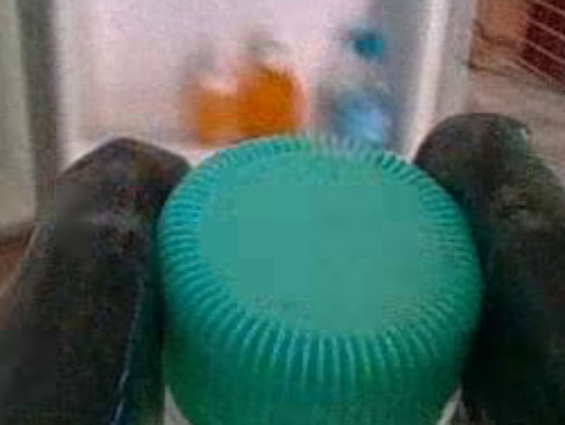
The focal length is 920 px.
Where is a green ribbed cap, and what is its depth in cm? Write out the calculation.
Position in the image: (319, 267)
Opposite edges: (168, 310), (477, 310)
Size in pixels = 477 - 168 = 309 px
Physical size ≈ 2.6 cm
Distance = focal length × physical size / size in pixels = 920 × 2.6 / 309 = 7.7 cm
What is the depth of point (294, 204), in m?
0.087
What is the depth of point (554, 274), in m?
0.072
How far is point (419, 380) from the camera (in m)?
0.075
